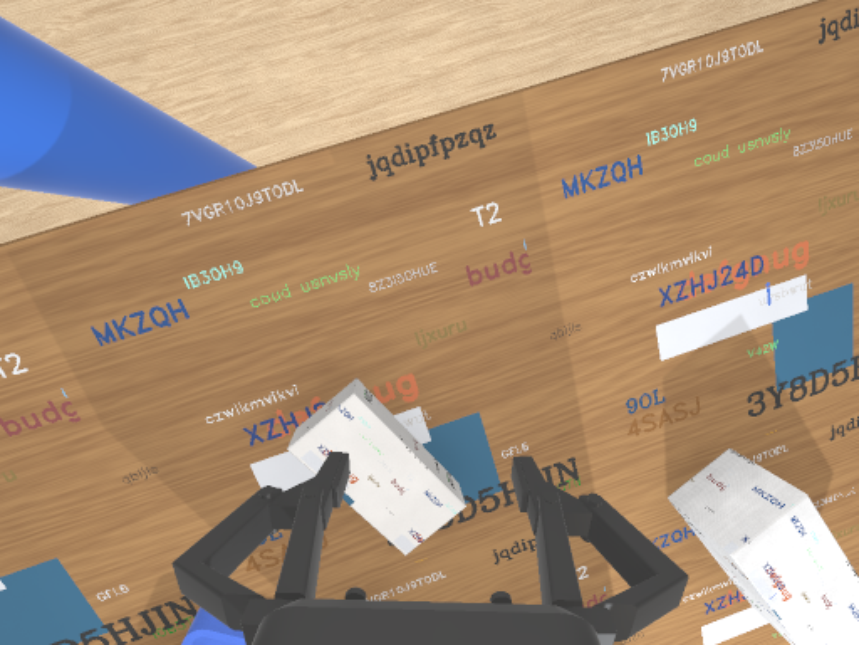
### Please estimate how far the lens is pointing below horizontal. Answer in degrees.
roughly 75°

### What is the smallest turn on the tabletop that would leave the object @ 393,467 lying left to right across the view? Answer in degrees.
roughly 51°

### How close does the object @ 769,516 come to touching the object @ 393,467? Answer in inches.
roughly 6.6 inches

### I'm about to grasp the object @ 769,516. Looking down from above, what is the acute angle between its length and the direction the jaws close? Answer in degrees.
roughly 49°

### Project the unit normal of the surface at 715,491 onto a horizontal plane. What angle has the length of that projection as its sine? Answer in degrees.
roughly 90°

